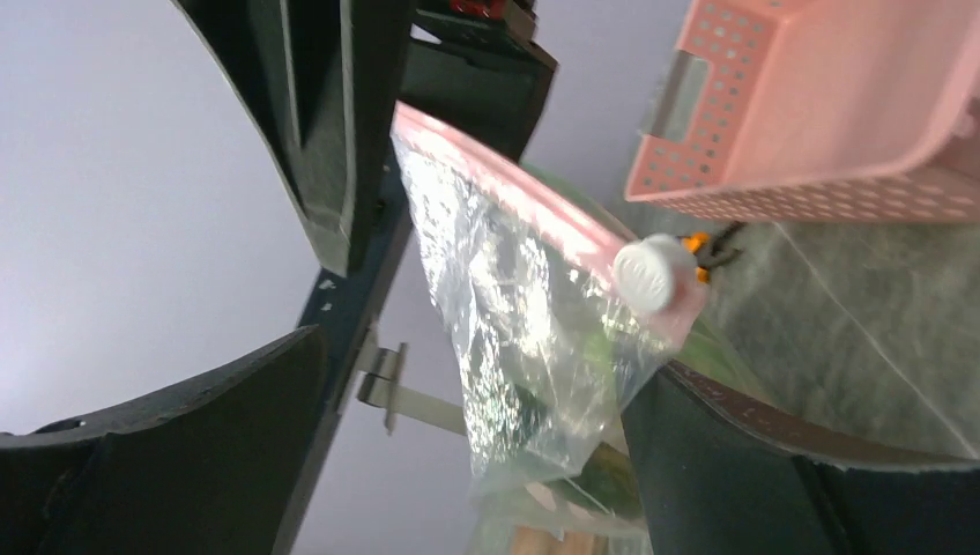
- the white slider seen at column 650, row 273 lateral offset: Right 4 cm
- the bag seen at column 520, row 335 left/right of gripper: Right
